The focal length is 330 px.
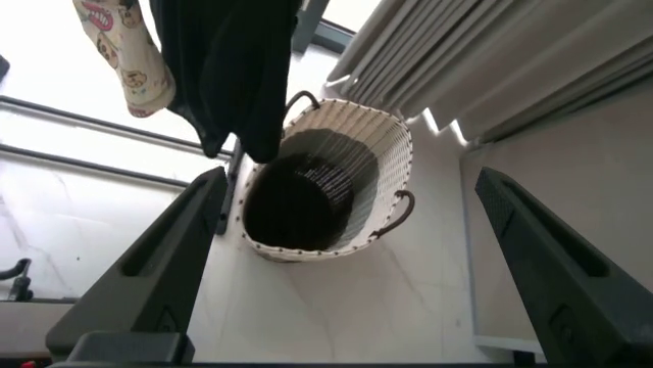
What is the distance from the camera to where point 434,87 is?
1.59 metres

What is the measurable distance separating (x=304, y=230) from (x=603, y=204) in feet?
4.01

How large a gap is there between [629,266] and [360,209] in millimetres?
1006

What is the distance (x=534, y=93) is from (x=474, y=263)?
90.8 centimetres

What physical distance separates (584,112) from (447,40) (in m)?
0.74

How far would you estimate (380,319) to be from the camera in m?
1.48

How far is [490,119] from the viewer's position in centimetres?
178.6

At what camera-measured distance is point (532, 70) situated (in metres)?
1.51

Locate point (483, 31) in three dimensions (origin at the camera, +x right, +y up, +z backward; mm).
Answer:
(658, 630, -1355)

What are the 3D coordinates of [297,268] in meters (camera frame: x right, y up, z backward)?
(-0.113, -0.358, -1.398)

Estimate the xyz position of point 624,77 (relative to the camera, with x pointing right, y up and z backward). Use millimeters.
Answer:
(1253, 442, -1357)

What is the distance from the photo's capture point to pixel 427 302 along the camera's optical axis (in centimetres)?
159.1

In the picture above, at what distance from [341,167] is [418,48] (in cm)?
60.1

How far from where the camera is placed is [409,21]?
129.4 cm

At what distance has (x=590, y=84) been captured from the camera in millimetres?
1467

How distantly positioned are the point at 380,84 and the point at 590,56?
0.90m

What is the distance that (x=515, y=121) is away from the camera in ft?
5.72

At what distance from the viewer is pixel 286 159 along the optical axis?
133.7cm
